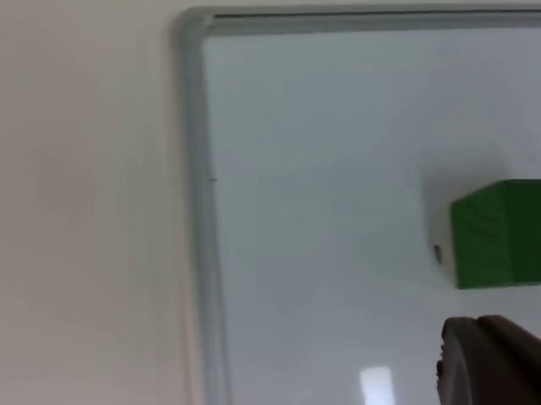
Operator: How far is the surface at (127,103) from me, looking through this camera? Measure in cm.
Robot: Its depth is about 28.3 cm.
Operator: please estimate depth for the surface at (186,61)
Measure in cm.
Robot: Its depth is about 29.3 cm.
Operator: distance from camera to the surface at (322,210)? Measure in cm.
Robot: Depth: 28.7 cm.
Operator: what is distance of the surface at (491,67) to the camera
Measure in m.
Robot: 0.325 m from the camera.
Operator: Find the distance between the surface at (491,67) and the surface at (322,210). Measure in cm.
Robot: 14.5 cm or so.
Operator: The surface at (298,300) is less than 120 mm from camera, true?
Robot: no
